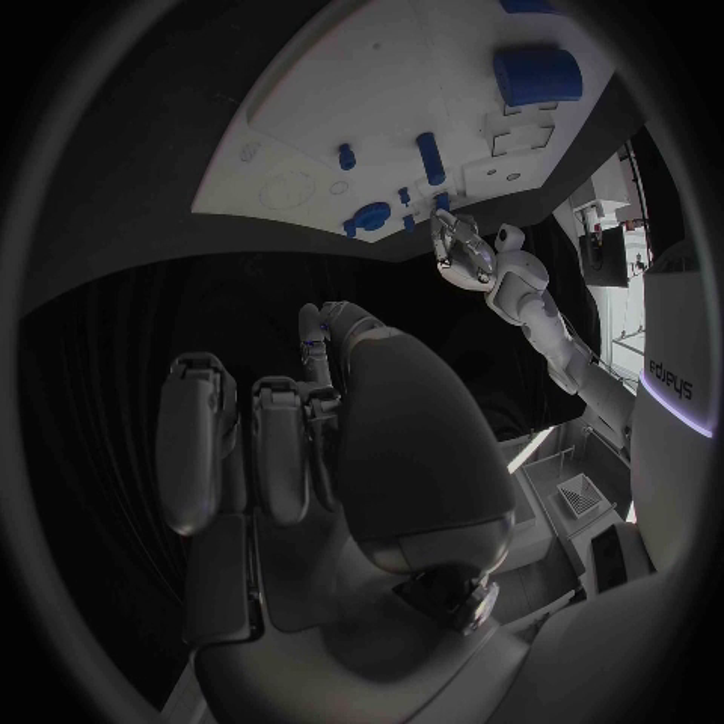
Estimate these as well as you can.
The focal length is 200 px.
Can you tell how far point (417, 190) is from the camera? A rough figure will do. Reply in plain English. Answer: 10 inches or so.
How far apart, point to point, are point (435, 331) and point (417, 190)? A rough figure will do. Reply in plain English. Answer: Estimated: 34 inches.
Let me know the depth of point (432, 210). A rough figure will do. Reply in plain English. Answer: I'd say 12 inches.
